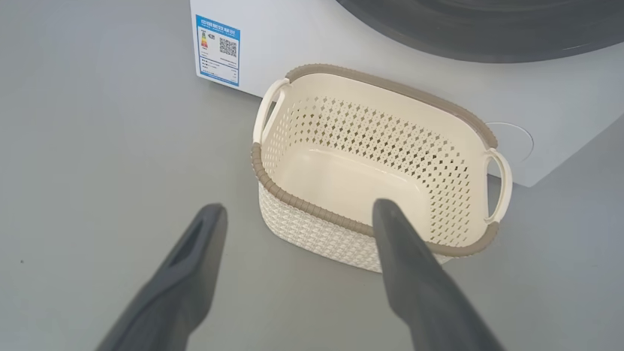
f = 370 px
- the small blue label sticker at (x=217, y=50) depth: 504mm
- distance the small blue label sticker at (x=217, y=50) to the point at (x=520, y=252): 507mm
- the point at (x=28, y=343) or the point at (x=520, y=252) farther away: the point at (x=520, y=252)
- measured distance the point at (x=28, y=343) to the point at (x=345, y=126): 431mm
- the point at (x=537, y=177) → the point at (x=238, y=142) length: 444mm
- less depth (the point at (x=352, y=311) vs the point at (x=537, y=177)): the point at (x=352, y=311)
